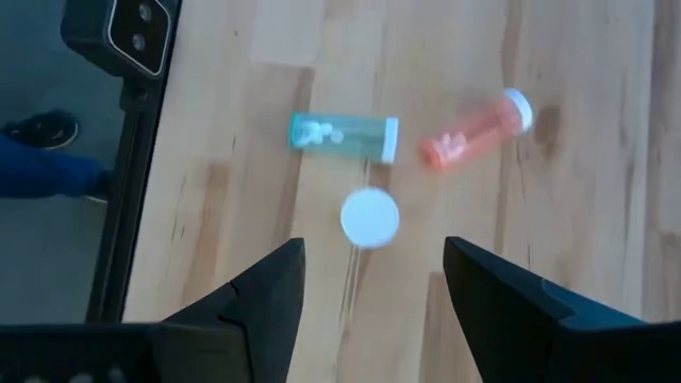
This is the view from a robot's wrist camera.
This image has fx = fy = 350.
Which direction, left or right in the image, do you nudge the white cap at (369, 213) to move it farther from the pink bottle at (502, 120)?
A: left
B: right
A
Poking the pink bottle at (502, 120) so it drifts away from the white cap at (369, 213): right or left side, as the camera sees it?
A: left
B: right
A
